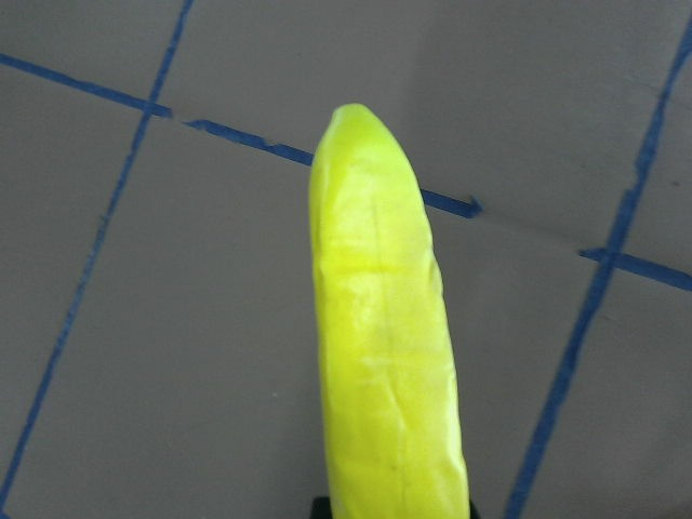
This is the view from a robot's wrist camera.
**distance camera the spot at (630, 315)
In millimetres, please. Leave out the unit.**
315

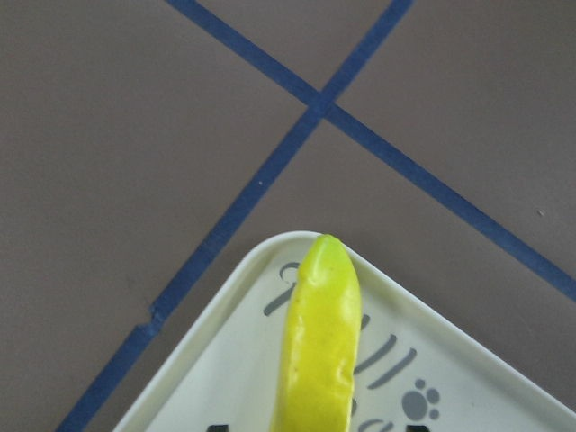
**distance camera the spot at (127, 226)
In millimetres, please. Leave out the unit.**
200

